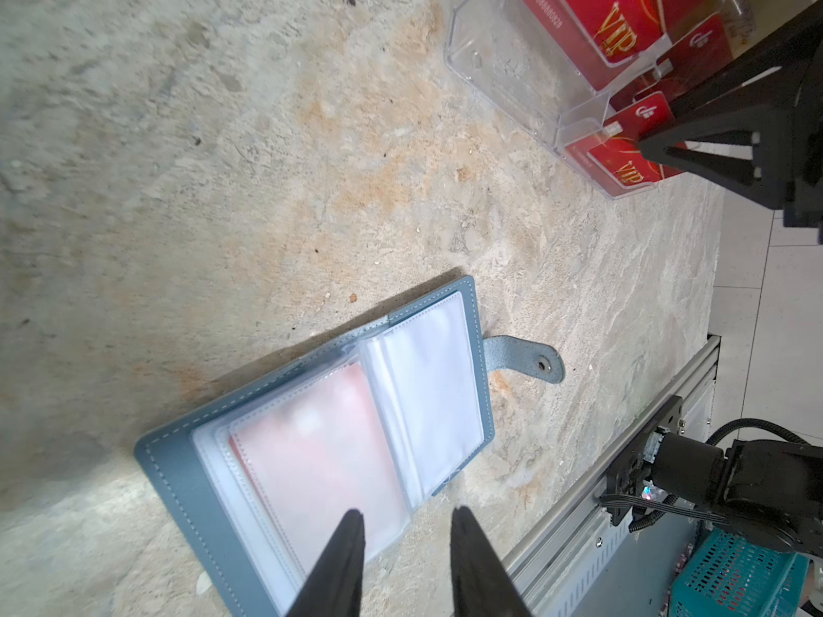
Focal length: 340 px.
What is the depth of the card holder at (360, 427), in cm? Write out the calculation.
Actual size ≈ 17.6 cm
Edge pixels: (188, 540), (518, 339)
Size in the image = √((518 - 188)² + (540 - 339)²) = 386 px
Distance from the camera = focal length × actual size / size in the image = 340 × 17.6 / 386 = 15.5 cm
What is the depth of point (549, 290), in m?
0.251
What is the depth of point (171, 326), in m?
0.113
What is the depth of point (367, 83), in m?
0.142
